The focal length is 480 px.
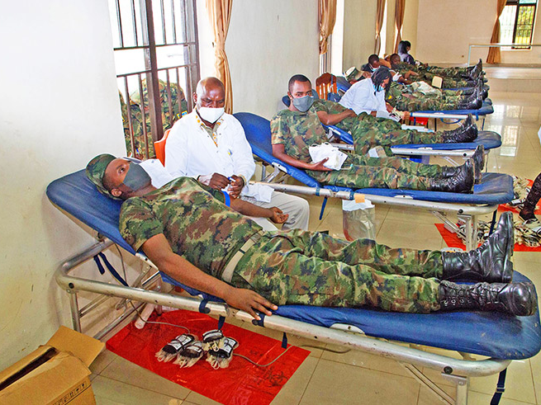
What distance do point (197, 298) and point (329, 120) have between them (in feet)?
9.42

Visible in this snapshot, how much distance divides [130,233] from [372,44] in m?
8.42

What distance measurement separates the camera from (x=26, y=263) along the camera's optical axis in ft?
6.63

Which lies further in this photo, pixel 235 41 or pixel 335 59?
pixel 335 59

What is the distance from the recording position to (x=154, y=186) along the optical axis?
2.27 m

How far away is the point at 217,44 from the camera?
11.5 feet

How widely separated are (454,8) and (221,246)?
15138mm

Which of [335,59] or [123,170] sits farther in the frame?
[335,59]

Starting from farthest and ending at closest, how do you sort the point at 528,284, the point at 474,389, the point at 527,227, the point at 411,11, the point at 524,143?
1. the point at 411,11
2. the point at 524,143
3. the point at 527,227
4. the point at 474,389
5. the point at 528,284

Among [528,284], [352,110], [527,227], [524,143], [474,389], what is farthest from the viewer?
[524,143]

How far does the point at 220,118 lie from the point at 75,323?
4.67ft

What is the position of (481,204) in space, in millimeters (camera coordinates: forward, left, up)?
(2619, -1154, -9)

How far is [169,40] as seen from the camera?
11.1 ft

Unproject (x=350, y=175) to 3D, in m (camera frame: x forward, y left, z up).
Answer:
(3.15, -0.53, 0.18)

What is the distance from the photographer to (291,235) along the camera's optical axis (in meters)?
2.07

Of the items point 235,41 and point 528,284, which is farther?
point 235,41

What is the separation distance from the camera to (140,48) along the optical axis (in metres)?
3.10

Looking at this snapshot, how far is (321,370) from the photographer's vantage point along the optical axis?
2.16m

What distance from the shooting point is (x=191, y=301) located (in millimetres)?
1810

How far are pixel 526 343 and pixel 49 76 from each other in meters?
2.07

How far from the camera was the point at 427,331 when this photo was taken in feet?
5.23

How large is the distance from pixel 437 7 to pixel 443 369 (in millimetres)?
15541

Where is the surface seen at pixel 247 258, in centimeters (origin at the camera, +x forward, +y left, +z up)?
(192, 9, -22)
